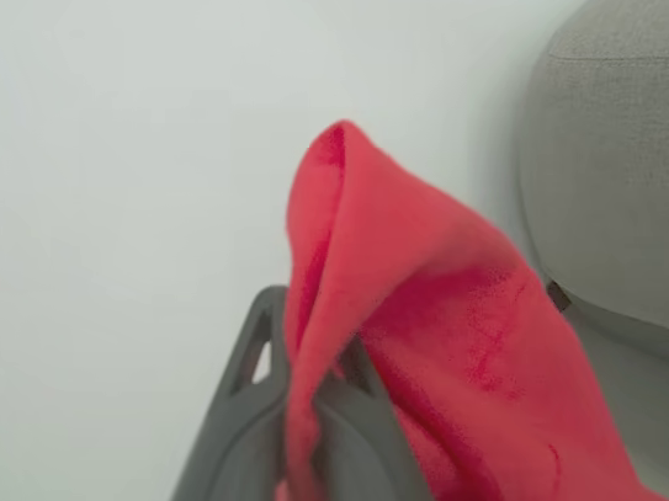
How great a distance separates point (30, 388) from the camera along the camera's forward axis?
40.3 cm

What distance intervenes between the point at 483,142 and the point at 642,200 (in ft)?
0.54

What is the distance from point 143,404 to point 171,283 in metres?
0.10

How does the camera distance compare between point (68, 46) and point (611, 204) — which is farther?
point (611, 204)

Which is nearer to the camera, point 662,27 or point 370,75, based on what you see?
point 662,27

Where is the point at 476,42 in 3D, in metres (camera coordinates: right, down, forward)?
(0.122, -0.181, 0.521)

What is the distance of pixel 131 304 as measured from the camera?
0.42 meters

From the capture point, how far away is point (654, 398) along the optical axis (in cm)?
58.3

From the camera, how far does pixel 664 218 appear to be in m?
0.43

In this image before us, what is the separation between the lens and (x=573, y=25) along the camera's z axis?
1.567 ft

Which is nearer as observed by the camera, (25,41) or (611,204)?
(25,41)

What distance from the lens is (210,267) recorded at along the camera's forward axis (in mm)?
450

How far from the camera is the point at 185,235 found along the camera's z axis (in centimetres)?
43.1

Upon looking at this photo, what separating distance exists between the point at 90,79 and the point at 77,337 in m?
0.18

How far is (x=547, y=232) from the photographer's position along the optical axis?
544 mm

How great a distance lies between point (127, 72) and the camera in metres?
0.38

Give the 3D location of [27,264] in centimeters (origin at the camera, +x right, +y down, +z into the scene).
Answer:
(-19.8, 0.9, 37.9)

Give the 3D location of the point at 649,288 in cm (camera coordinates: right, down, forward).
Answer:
(24.6, 3.0, 48.2)

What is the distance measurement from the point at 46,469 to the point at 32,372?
0.255 ft

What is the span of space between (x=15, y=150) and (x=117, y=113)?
0.07 metres

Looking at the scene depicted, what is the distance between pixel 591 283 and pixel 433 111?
20.4 cm
